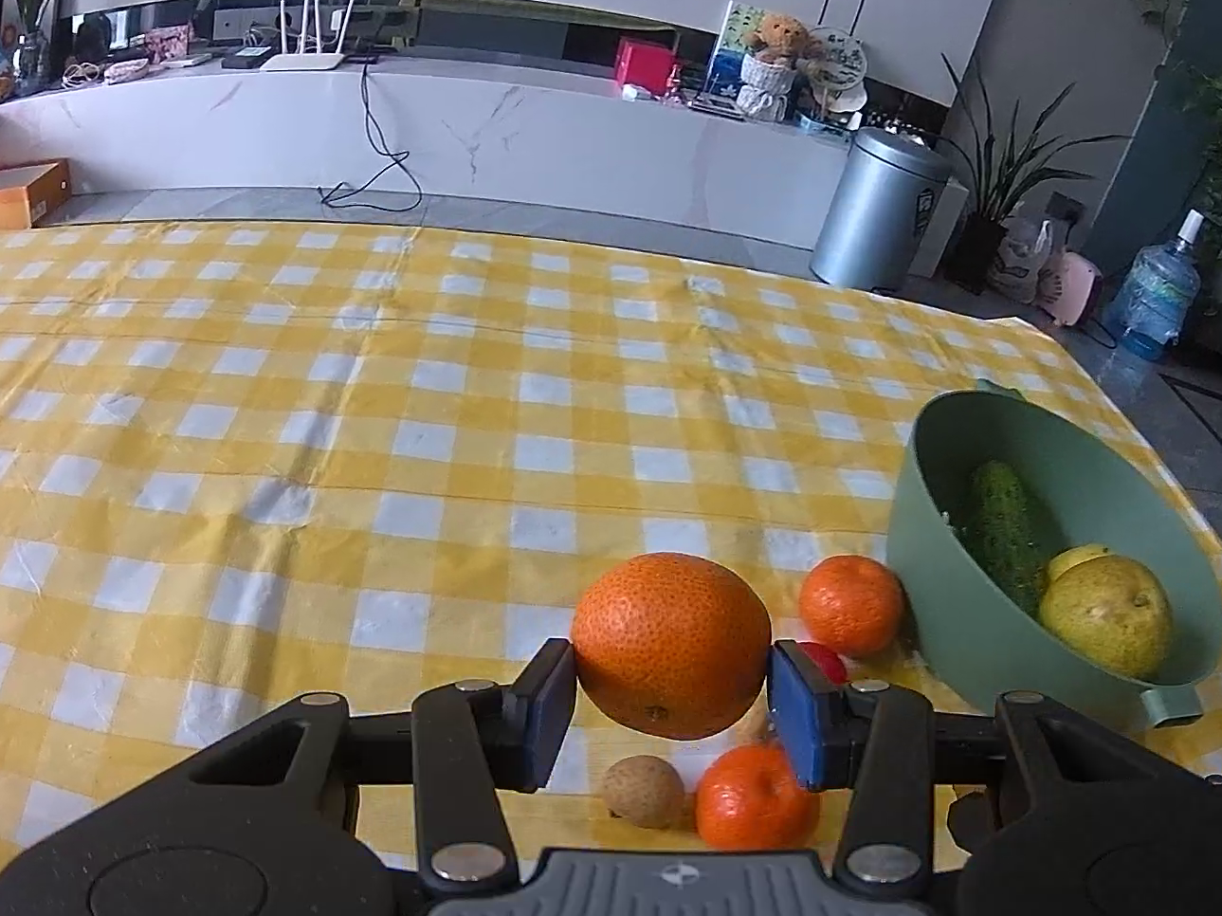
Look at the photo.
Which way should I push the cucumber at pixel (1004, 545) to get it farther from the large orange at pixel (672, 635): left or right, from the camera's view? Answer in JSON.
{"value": "right"}
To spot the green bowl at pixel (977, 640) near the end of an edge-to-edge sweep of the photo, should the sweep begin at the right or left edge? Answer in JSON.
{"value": "left"}
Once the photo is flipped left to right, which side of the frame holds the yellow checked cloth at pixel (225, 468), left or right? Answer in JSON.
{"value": "right"}
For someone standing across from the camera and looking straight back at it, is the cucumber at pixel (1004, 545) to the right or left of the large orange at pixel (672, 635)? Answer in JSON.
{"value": "left"}
